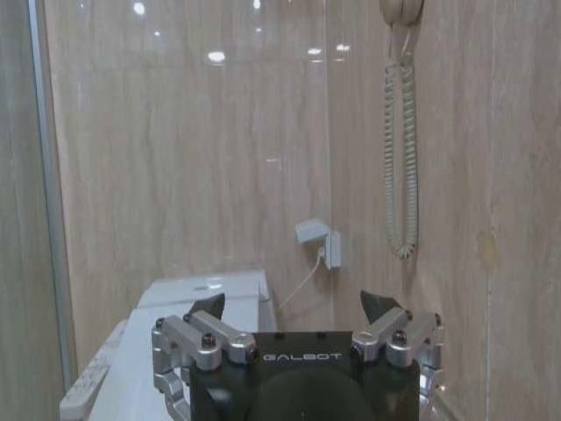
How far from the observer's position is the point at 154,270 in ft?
3.215

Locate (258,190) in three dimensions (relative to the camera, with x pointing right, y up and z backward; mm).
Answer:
(-88, 59, -994)

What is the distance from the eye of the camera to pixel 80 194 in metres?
0.951

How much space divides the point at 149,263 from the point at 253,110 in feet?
1.770

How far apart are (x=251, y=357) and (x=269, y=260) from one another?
0.901m

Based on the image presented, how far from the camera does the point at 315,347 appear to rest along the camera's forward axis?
127 millimetres

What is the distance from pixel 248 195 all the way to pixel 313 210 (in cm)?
23.5

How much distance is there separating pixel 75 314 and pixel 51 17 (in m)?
0.748

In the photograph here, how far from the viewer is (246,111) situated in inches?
38.19

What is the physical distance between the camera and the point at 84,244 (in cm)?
96.3

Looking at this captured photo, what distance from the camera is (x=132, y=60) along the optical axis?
0.940 metres

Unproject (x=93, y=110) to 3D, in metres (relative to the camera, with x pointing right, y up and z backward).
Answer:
(-0.638, 0.258, -0.940)

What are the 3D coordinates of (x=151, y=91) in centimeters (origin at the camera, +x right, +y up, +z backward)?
(-44.6, 30.6, -94.8)

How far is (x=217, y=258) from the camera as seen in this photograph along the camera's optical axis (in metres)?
0.992

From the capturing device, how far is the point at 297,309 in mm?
1037

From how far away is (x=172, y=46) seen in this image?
943 millimetres

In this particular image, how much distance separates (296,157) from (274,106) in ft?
0.496

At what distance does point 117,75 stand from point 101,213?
353mm
